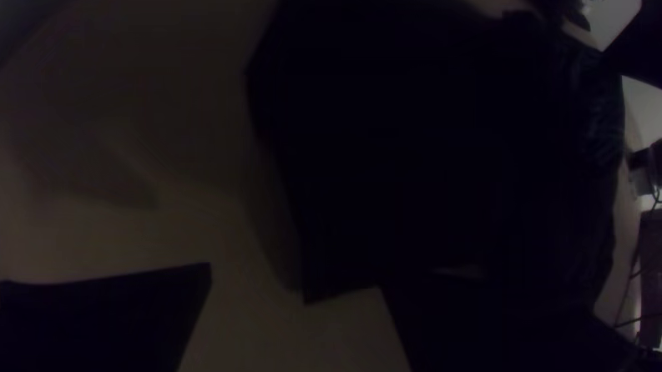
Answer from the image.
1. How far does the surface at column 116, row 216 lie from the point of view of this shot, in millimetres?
136 millimetres
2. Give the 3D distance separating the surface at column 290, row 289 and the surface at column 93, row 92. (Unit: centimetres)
19.2 centimetres
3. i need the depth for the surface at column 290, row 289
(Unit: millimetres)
152 millimetres
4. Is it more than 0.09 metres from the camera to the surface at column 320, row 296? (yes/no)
yes
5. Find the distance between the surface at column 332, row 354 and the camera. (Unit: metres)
0.149 metres
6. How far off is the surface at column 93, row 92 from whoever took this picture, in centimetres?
14.5 centimetres
